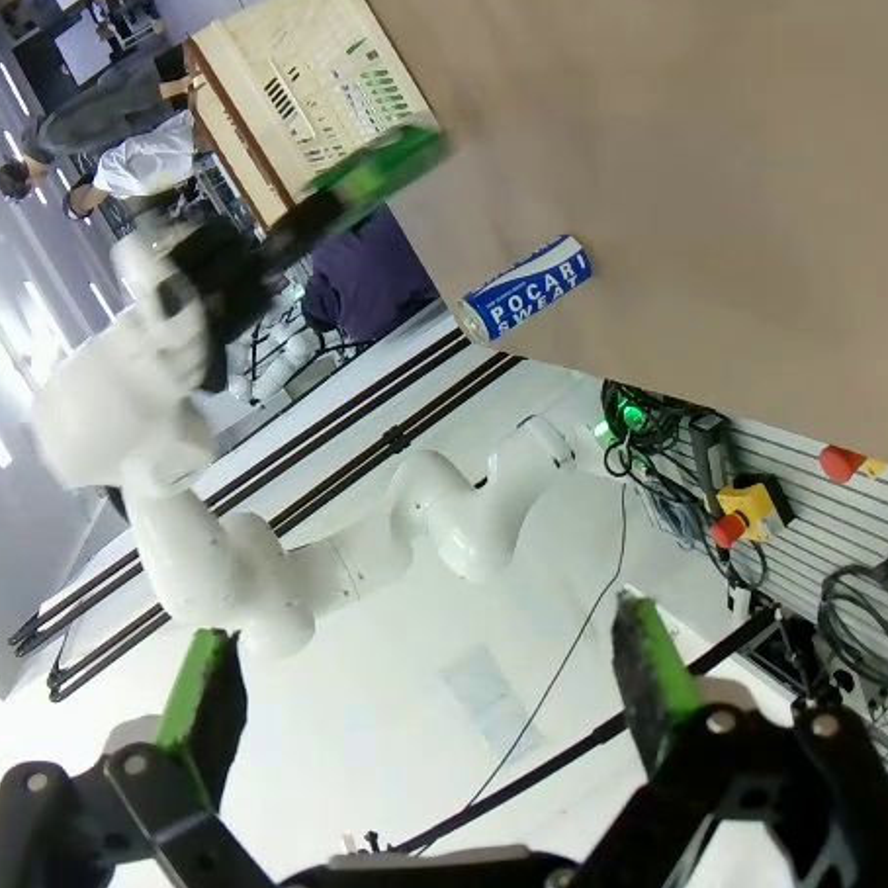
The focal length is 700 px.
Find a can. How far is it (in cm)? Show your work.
Location: (548, 274)
Endpoints: (511, 269), (538, 312)
Size in pixels = √((538 - 511)² + (312 - 269)²) = 51 px
Physical size ≈ 4.9 cm
Depth = focal length × physical size / size in pixels = 700 × 4.9 / 51 = 67.3 cm
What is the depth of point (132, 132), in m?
2.763
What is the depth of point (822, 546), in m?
0.830
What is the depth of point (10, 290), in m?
4.393
